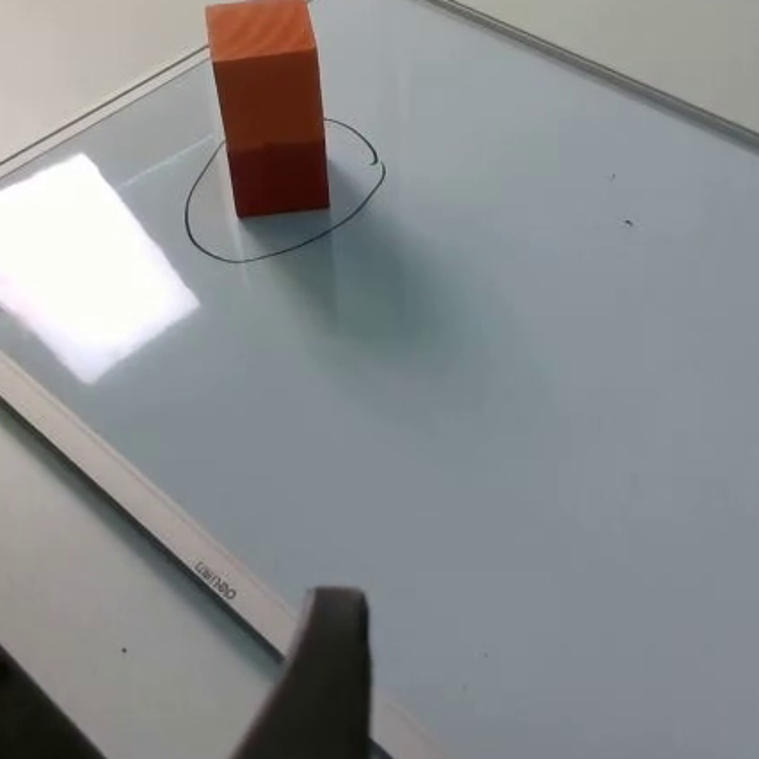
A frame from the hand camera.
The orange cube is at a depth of 20 inches.
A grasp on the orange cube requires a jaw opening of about 2 inches.
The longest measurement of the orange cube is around 4 inches.
